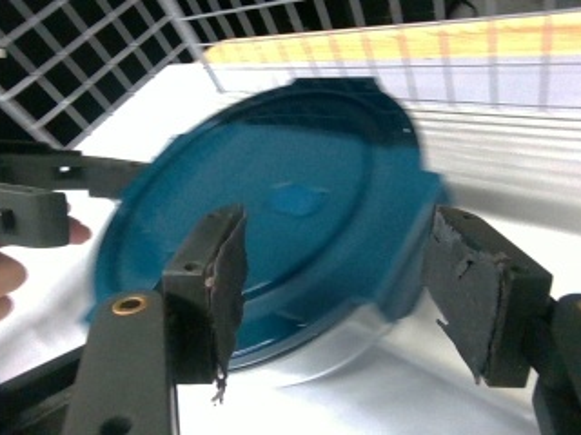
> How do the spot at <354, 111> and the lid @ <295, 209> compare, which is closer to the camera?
The lid @ <295, 209>.
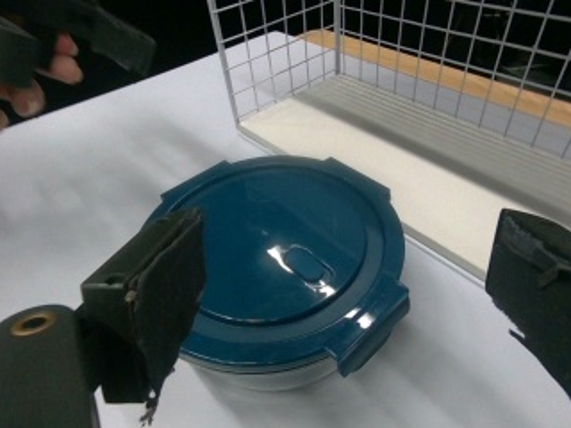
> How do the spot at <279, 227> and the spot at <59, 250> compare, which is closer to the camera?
The spot at <279, 227>.
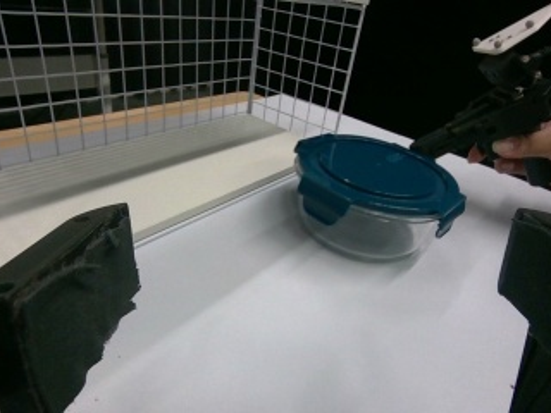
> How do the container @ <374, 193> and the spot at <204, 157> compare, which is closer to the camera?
The container @ <374, 193>.
